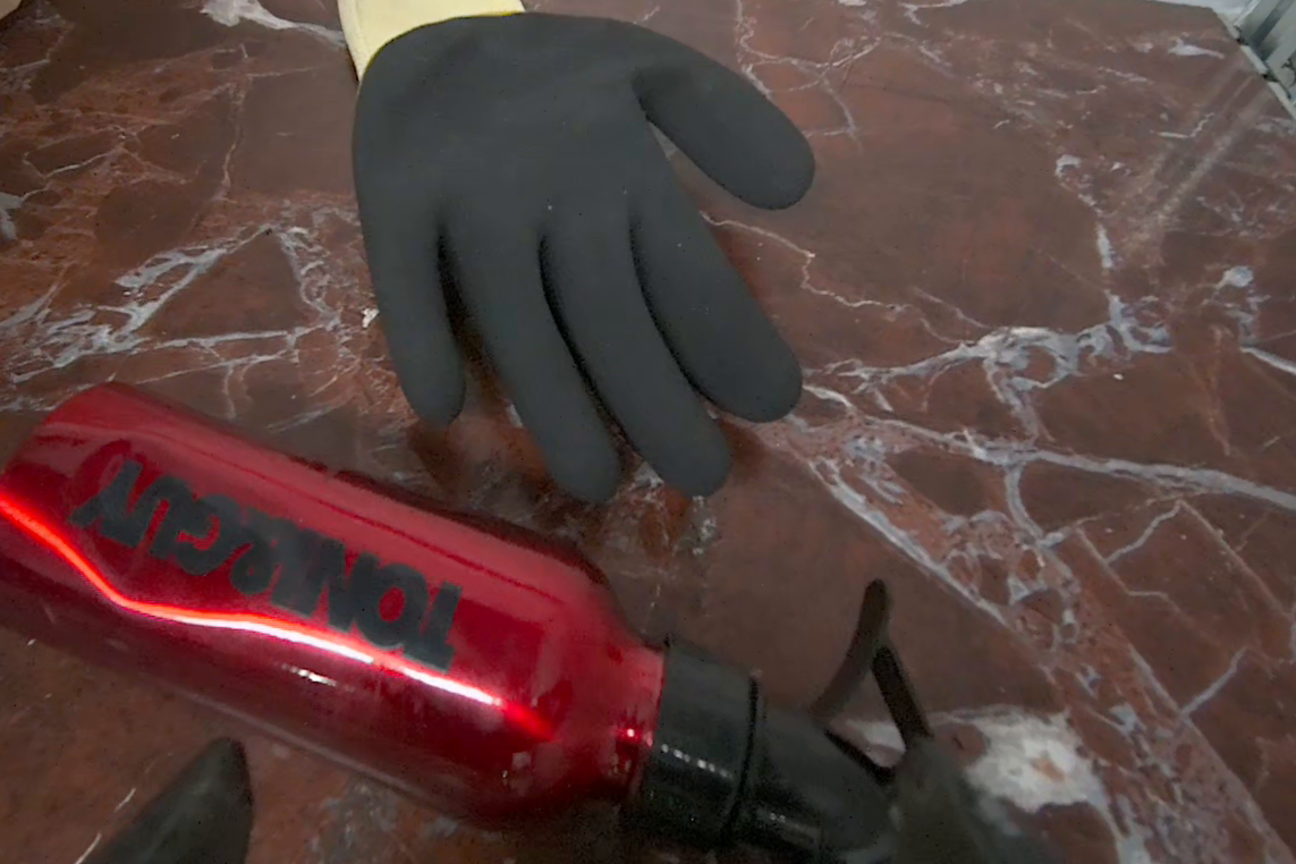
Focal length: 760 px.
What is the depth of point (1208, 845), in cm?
15.5
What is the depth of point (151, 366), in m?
0.205
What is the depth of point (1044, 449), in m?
0.210
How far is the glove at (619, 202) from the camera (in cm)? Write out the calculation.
Real size: about 13.1 cm
Opposite edges: (362, 226), (808, 185)
Apparent size = sqrt((808 - 362)^2 + (226 - 185)^2) = 448 px
Depth = focal length * real size / apparent size = 760 * 13.1 / 448 = 22.2 cm
